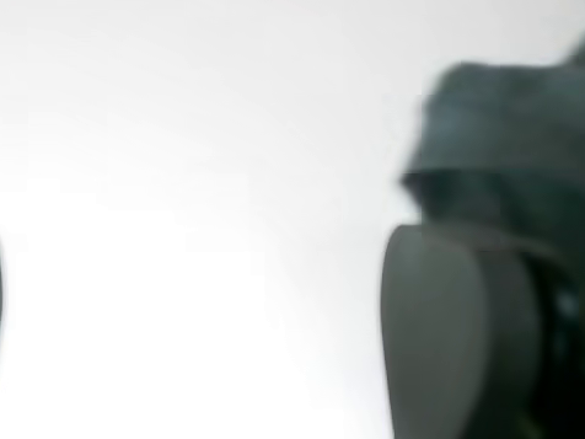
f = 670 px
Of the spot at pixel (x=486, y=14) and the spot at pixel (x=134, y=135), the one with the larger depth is the spot at pixel (x=134, y=135).
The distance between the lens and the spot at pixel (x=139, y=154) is 0.283 metres.
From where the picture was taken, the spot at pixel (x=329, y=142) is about 0.252 metres away.
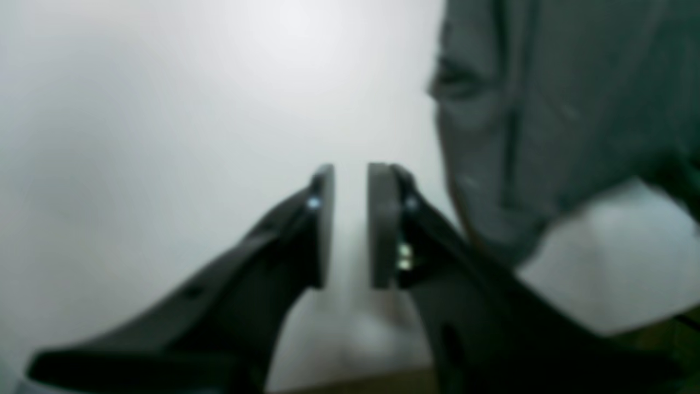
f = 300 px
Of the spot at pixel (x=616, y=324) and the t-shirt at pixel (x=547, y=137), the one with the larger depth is the spot at pixel (x=616, y=324).
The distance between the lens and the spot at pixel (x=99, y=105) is 0.147 metres.
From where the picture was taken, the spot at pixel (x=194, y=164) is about 0.156 metres away.
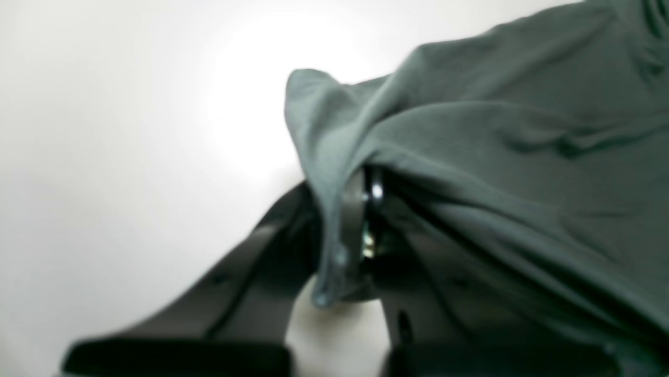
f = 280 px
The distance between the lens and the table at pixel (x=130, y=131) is 0.192 metres.
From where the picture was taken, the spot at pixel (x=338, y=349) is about 0.196 metres away.
